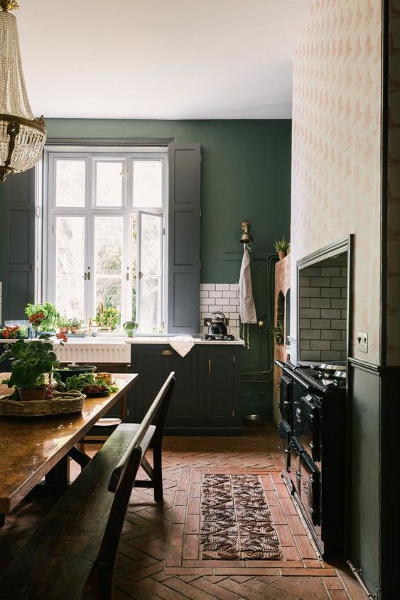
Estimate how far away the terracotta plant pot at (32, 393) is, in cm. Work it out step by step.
Edge pixels: (19, 396), (46, 393)
Real span ≈ 15.2 cm
Span in the image = √((46 - 19)² + (396 - 393)²) = 27 px
Focal length ≈ 540 px
Distance from the camera = focal length × real span / span in the image = 540 × 15.2 / 27 = 304.0 cm
